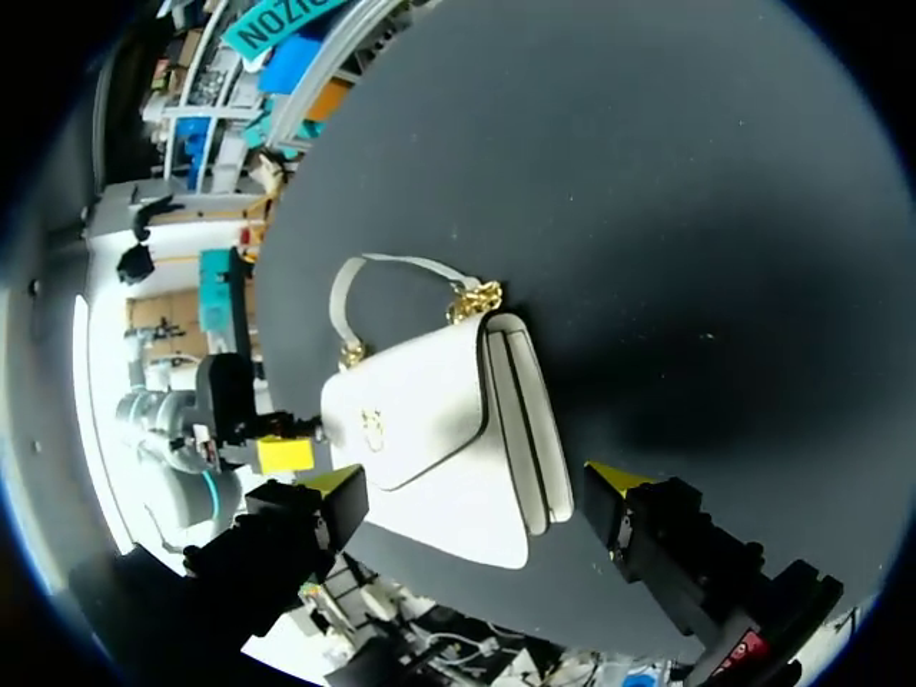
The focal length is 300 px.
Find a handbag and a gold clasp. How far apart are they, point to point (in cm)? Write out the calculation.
Handbag: pixel (444, 415), depth ~ 14.6 cm
Gold clasp: pixel (475, 301), depth ~ 17.7 cm
Gap across the image ~ 6.3 cm
Depth gap = 17.7 - 14.6 = 3.1 cm
Total distance = sqrt(gap across the image**2 + depth gap**2) = sqrt(6.3**2 + 3.1**2) = 7.0 cm
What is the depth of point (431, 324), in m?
0.22
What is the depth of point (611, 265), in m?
0.14
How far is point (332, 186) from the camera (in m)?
0.30
